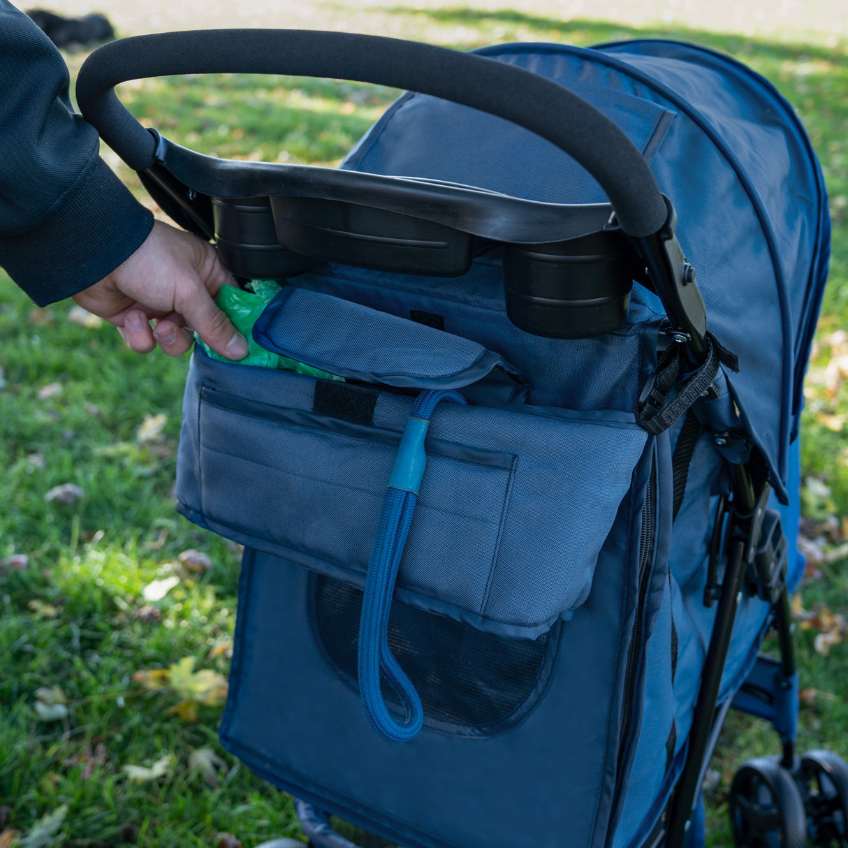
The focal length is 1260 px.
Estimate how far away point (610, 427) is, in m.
0.908
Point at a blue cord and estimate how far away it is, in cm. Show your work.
Position in the image: (388, 575)
Opposite edges: (378, 730), (421, 392)
Apparent span = sqrt((421 - 378)^2 + (730 - 392)^2) = 341 px
Actual span ≈ 25.1 cm
Distance from the camera = focal length * actual span / apparent span = 1260 * 25.1 / 341 = 92.7 cm
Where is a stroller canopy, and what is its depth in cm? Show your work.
Position in the image: (692, 165)
Opposite edges: (407, 94), (817, 291)
Apparent span = sqrt((817 - 407)^2 + (291 - 94)^2) = 455 px
Actual span ≈ 38.1 cm
Distance from the camera = focal length * actual span / apparent span = 1260 * 38.1 / 455 = 105.5 cm
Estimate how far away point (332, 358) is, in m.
0.964
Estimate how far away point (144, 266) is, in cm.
102.6
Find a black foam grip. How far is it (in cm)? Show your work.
Position in the image: (377, 68)
Opposite edges: (98, 51), (636, 149)
Apparent span = sqrt((636 - 98)^2 + (149 - 51)^2) = 547 px
Actual span ≈ 33.9 cm
Distance from the camera = focal length * actual span / apparent span = 1260 * 33.9 / 547 = 78.1 cm
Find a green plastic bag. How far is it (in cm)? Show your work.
Position in the image: (245, 320)
Opposite edges: (221, 286), (340, 381)
Apparent span = sqrt((340 - 221)^2 + (381 - 286)^2) = 152 px
Actual span ≈ 12.7 cm
Distance from the camera = focal length * actual span / apparent span = 1260 * 12.7 / 152 = 105.3 cm
